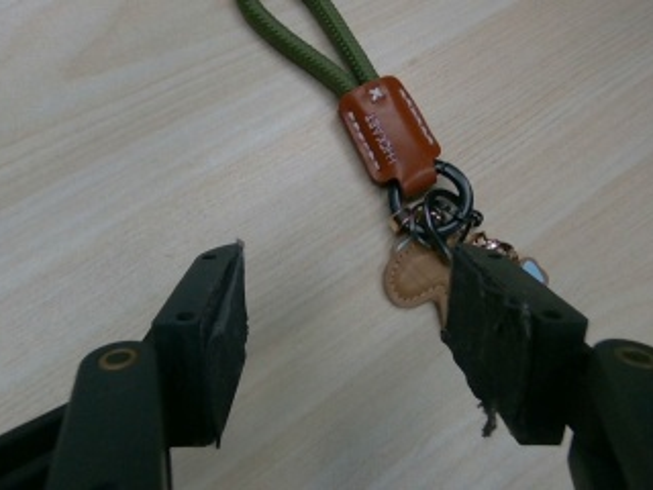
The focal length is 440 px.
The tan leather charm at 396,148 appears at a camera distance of 15.2cm.
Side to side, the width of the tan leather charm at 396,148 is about 2.6cm.
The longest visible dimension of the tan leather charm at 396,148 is 4.3cm.
